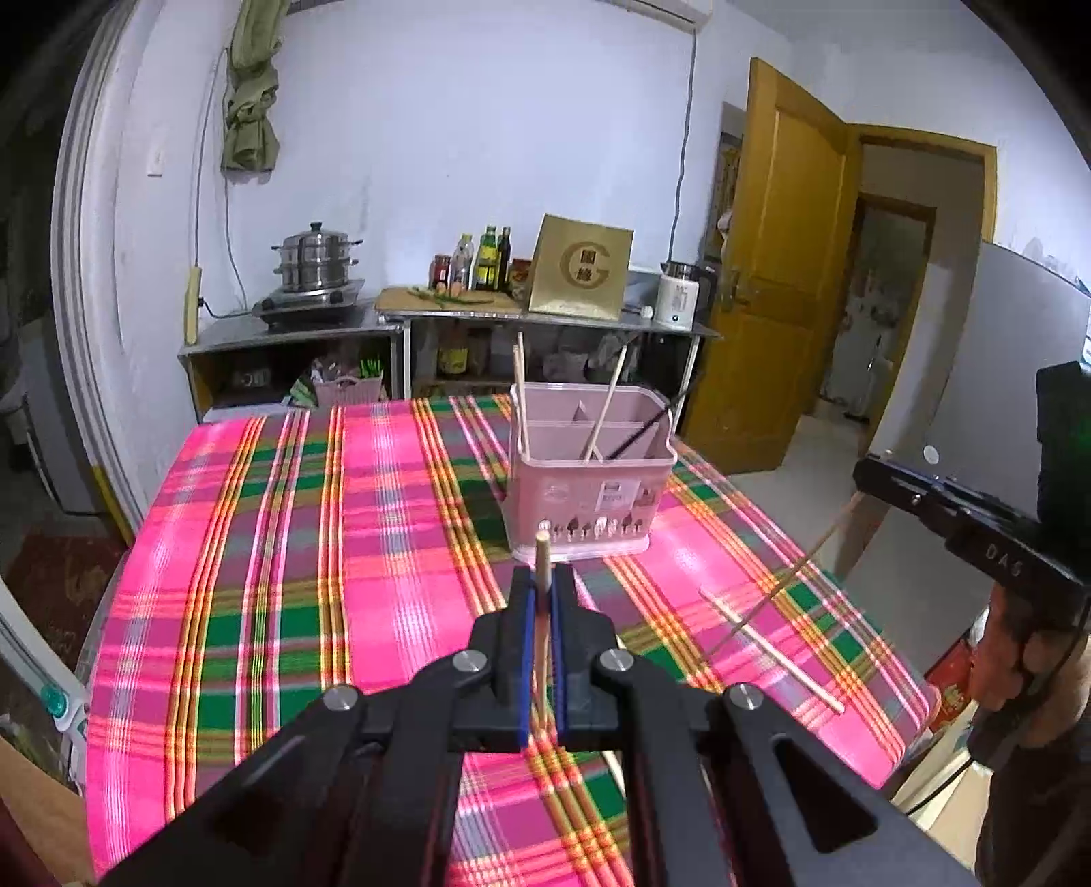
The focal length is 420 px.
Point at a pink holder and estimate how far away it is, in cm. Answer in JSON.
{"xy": [587, 492], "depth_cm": 36.8}
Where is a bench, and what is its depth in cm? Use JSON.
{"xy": [287, 546], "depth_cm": 35.7}
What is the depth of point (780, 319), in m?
1.550
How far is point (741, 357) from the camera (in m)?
1.587
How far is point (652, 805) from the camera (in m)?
0.044
